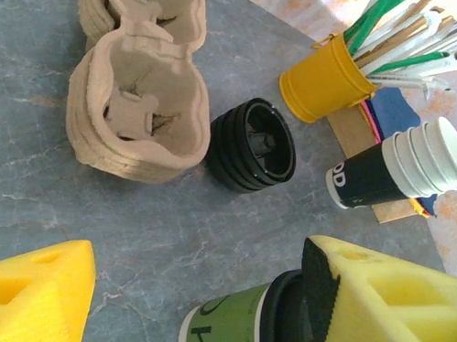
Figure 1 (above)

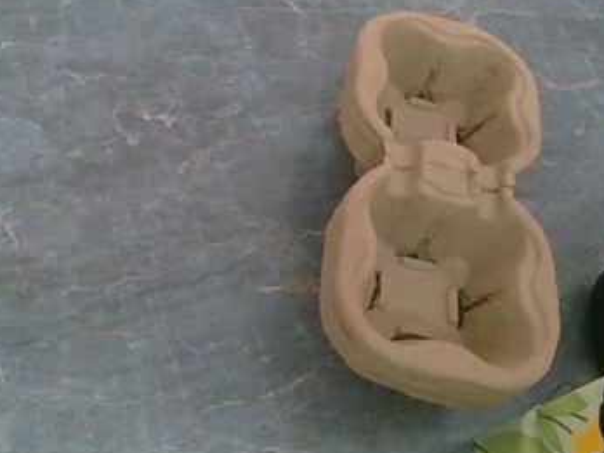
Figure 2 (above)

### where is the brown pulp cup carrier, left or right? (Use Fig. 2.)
right

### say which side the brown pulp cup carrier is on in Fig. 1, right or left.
left

